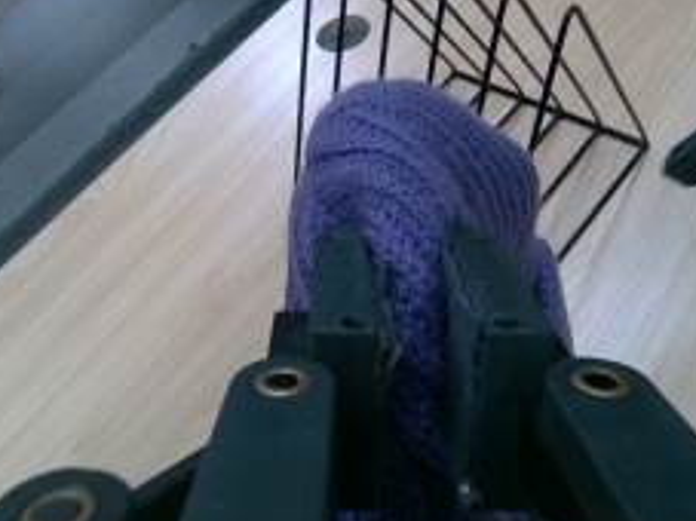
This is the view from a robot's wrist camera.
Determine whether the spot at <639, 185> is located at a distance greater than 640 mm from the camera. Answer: No.
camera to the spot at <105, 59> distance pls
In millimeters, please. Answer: 1696 mm.
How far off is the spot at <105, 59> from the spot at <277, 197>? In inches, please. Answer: 55.6 in.
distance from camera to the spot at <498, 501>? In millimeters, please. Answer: 84 mm.
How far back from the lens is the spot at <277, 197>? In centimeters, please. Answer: 49.7 cm.
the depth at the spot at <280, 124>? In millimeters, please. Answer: 538 mm.
